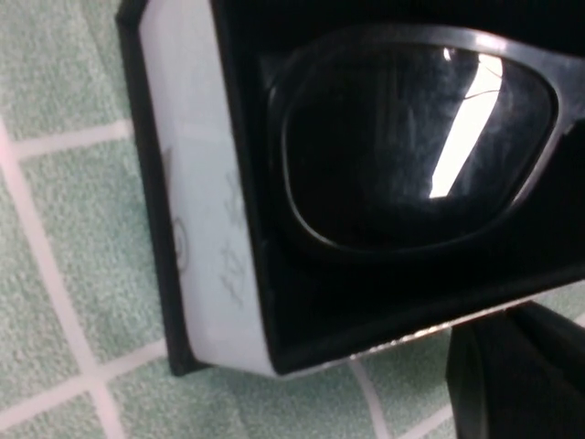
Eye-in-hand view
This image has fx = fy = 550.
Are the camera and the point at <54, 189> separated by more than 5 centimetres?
Yep.
